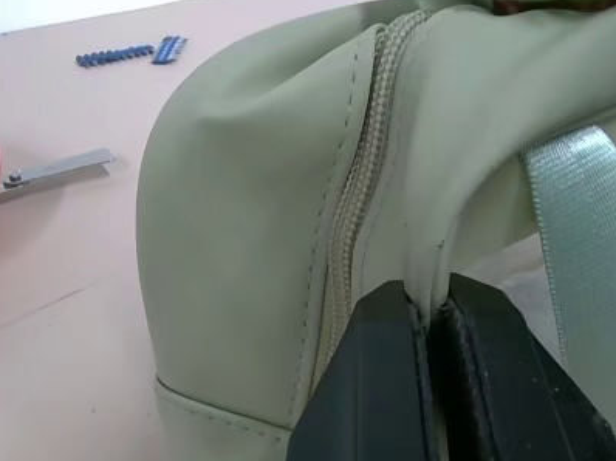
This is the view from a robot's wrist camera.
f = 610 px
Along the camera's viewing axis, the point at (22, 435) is 21.6 cm out.
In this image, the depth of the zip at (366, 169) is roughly 11.3 cm.
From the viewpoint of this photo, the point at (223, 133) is 12.5 cm away.
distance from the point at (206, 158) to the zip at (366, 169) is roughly 3.5 cm
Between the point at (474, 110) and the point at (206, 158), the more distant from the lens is the point at (206, 158).
